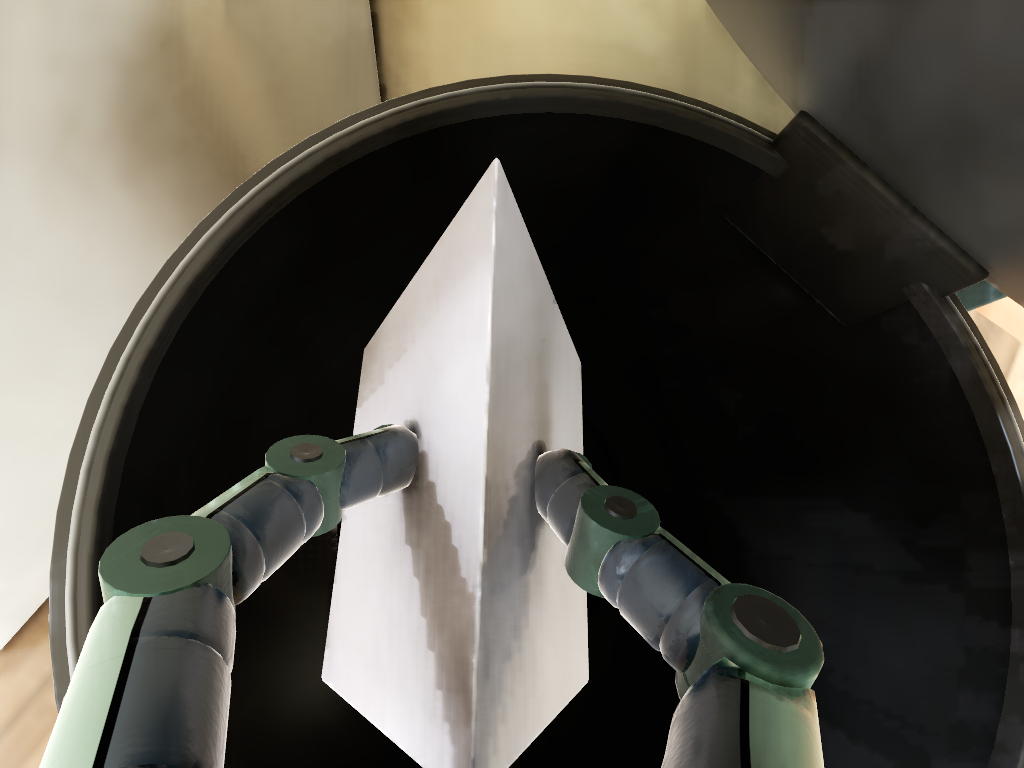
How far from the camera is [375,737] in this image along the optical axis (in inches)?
9.18

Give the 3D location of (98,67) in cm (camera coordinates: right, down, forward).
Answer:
(-15.4, -11.8, 20.1)

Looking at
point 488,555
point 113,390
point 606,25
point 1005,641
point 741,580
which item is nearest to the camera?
point 488,555

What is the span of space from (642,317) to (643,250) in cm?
5.7

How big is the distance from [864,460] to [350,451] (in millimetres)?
201

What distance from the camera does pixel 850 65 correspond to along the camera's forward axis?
0.385 ft

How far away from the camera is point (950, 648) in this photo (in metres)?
0.16

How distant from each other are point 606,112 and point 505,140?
0.107ft

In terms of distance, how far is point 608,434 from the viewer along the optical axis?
44.8 cm

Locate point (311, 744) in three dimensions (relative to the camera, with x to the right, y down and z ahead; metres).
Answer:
(-0.070, 0.126, 0.188)

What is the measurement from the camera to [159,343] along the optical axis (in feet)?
0.42

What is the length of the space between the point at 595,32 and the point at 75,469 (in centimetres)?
25.6

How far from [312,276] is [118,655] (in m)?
0.16

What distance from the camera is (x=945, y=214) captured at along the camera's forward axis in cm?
14.0

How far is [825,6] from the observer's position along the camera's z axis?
0.352ft

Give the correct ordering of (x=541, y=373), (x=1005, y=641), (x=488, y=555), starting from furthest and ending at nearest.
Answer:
(x=1005, y=641) > (x=541, y=373) > (x=488, y=555)

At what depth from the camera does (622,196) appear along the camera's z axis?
206mm

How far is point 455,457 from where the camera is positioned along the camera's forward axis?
71 mm

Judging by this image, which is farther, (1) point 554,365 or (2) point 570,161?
(2) point 570,161

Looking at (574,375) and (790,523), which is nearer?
(574,375)

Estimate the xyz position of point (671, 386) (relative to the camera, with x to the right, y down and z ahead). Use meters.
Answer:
(0.094, 0.001, 0.319)

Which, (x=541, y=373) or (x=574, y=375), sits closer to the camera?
(x=541, y=373)

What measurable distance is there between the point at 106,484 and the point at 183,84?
0.662 ft
